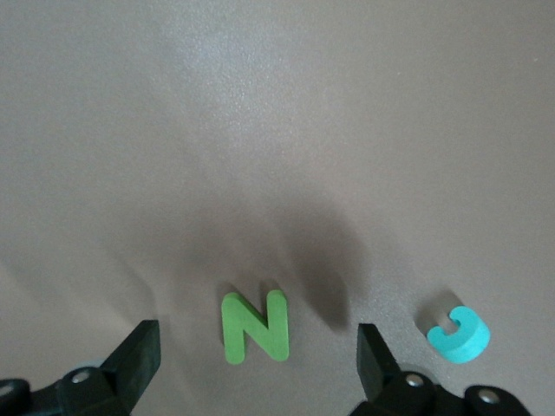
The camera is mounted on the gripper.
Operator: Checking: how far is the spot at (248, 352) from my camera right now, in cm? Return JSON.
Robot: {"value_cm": 16.0}
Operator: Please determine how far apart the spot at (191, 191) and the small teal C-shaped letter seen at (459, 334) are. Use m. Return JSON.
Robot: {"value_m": 0.135}
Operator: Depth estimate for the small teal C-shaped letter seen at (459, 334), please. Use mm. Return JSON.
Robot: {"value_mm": 147}
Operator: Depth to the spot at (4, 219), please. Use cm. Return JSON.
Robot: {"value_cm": 14.9}
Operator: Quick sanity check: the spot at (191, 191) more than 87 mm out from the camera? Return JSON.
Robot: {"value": true}
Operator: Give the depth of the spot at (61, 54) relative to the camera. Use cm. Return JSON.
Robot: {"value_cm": 14.3}
